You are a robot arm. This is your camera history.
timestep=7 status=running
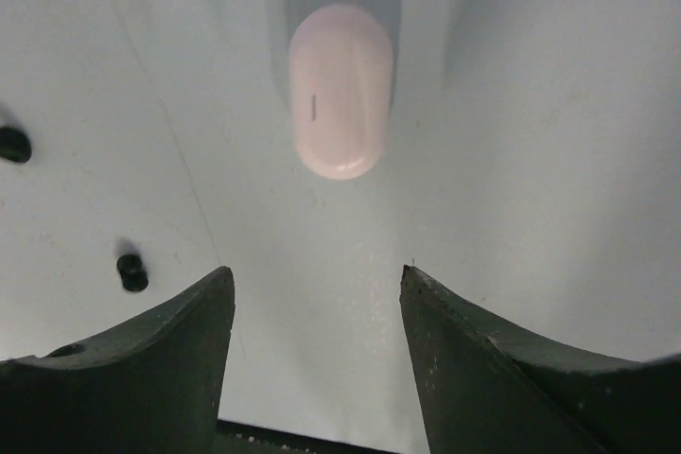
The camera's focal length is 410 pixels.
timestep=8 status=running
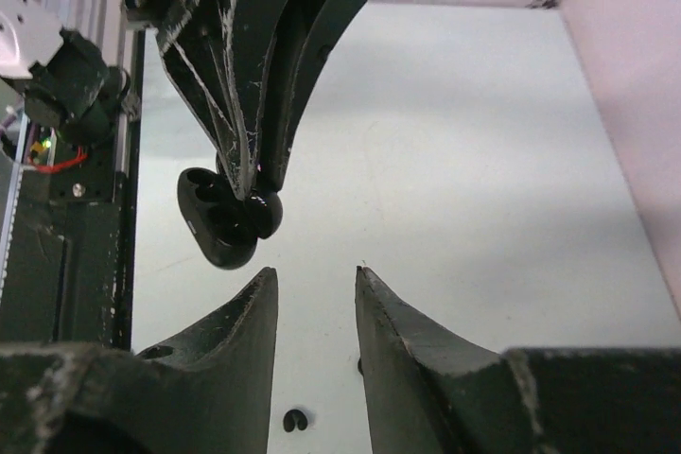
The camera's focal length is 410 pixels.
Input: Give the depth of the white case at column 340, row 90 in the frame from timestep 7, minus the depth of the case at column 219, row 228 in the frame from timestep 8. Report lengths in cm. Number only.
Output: -4.8
